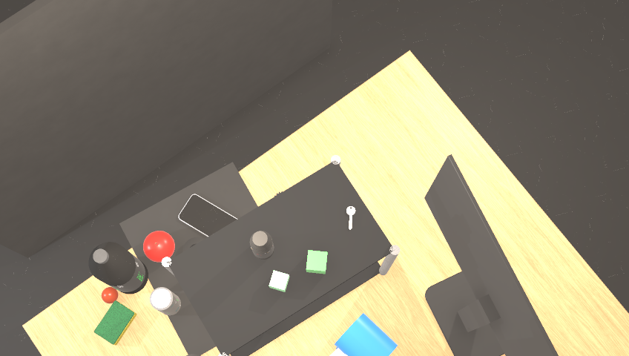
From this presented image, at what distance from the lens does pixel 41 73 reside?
1855 mm

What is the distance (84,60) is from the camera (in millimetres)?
1929

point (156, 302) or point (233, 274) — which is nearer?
point (233, 274)

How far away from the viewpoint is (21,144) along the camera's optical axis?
207.5cm

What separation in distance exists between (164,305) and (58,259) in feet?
3.073

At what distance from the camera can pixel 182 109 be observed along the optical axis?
2545mm

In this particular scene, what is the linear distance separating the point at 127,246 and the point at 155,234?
0.742m

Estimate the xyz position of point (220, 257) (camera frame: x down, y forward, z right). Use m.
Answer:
(0.168, 1.800, -0.197)

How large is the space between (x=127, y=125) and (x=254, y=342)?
737 millimetres

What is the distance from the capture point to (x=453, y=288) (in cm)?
208.8

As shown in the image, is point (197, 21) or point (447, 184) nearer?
point (447, 184)

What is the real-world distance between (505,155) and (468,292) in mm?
877

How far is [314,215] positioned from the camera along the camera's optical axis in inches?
71.78

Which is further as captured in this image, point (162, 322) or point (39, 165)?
point (39, 165)

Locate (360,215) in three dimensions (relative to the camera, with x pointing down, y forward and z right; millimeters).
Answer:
(80, 1824, 97)

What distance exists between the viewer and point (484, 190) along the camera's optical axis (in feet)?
7.085

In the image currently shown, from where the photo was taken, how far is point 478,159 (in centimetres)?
218.0
